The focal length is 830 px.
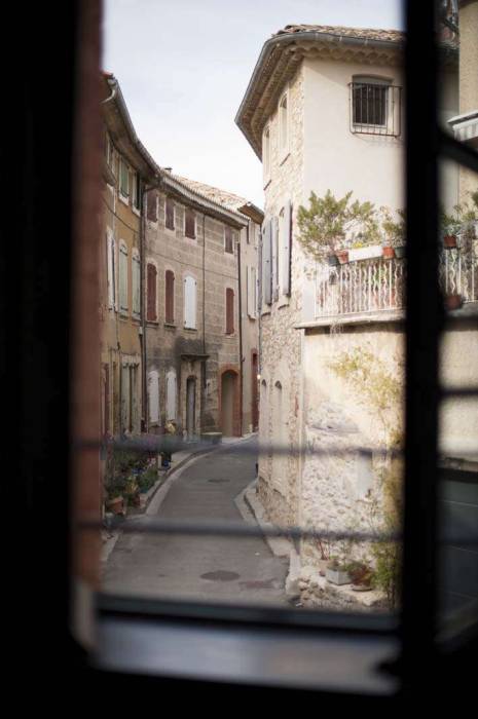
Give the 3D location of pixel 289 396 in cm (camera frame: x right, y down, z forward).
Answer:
(70, 52, 1146)

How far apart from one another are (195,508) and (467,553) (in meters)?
7.16

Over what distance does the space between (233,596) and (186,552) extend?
2.36m

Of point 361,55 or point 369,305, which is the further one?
point 361,55

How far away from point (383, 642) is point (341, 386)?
8.10 meters

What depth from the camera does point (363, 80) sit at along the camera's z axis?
11391mm

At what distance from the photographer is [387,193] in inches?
443

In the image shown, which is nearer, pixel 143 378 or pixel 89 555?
pixel 89 555

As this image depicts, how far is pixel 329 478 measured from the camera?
29.4ft

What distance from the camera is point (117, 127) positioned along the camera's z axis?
552 inches

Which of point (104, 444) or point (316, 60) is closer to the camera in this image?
point (104, 444)

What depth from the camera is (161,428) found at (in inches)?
717

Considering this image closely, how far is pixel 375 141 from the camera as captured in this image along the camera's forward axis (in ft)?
37.2

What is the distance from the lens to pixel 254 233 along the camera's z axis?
2556 cm

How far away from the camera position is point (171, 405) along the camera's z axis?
767 inches

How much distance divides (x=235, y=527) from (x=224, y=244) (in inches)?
842

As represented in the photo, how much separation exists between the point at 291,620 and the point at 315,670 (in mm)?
141

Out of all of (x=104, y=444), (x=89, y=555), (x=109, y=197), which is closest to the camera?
(x=89, y=555)

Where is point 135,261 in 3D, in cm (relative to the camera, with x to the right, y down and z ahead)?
(-209, -198, 1667)

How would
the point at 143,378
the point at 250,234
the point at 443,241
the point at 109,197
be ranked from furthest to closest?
1. the point at 250,234
2. the point at 143,378
3. the point at 109,197
4. the point at 443,241

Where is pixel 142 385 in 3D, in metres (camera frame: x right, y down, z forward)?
(-1.97, 0.54, 16.91)

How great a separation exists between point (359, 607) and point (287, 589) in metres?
1.50

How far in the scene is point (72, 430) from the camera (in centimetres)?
115
